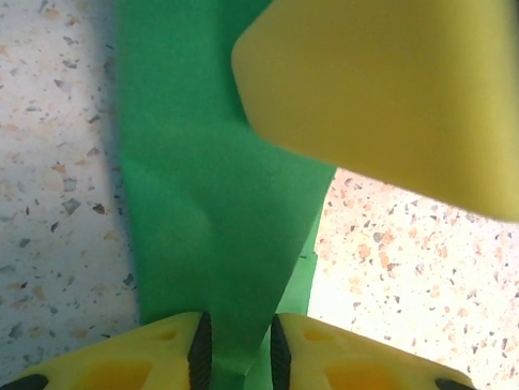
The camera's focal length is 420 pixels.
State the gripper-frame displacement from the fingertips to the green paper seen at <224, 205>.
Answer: 0.3 cm to the left, 3.1 cm up and 0.4 cm forward in the hand's frame.
